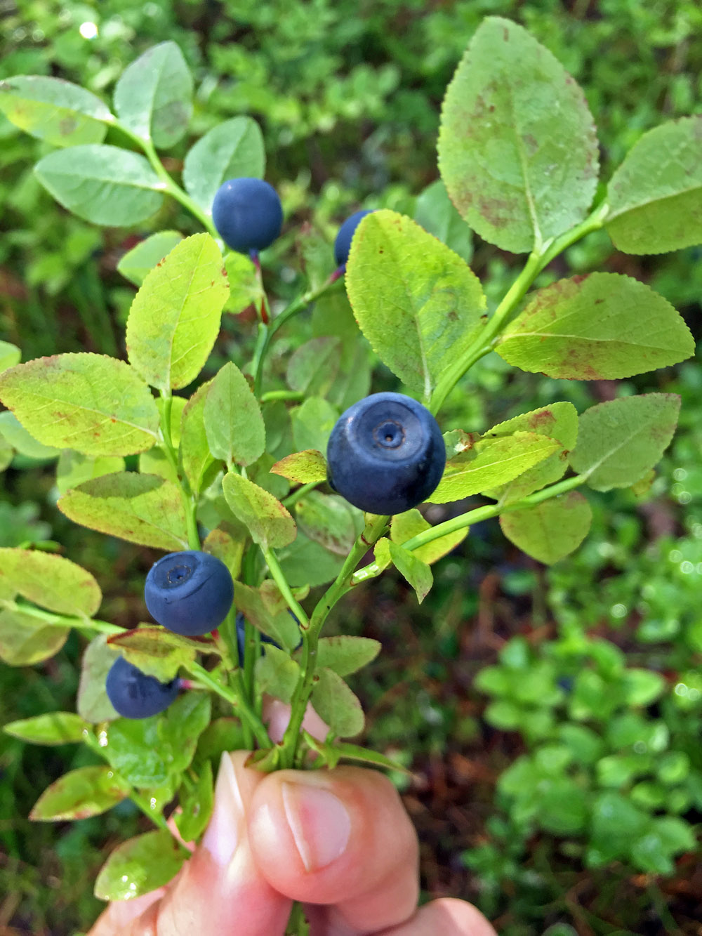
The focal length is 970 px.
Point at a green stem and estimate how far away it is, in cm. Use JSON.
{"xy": [316, 630], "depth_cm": 8.4}
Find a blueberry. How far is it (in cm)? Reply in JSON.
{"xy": [386, 454], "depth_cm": 7.0}
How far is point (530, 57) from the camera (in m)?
0.075
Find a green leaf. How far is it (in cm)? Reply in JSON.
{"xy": [517, 140], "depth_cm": 7.6}
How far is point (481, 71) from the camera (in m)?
0.076
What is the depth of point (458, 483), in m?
0.074
